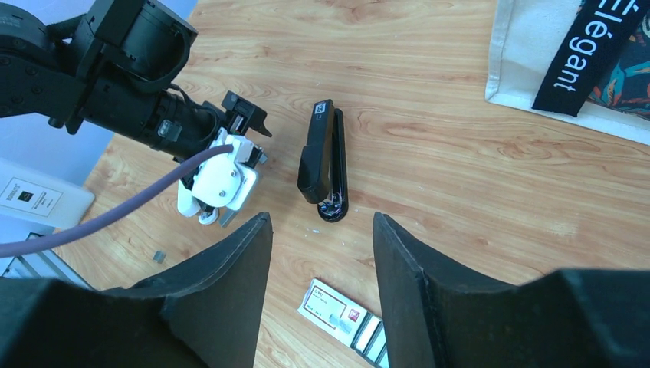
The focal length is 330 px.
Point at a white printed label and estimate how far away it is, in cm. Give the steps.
Location: (25, 197)
Edges: (25, 211), (34, 184)
Apparent span = √((34 − 25)² + (211 − 184)²) = 28 px
Real span ≈ 4.7 cm
Distance = focal length × real span ÷ apparent span = 330 × 4.7 ÷ 28 = 55.4 cm
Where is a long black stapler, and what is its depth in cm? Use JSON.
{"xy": [323, 169], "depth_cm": 34.3}
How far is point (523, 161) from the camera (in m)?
0.32
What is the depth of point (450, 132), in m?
0.36
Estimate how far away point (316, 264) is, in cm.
37.0
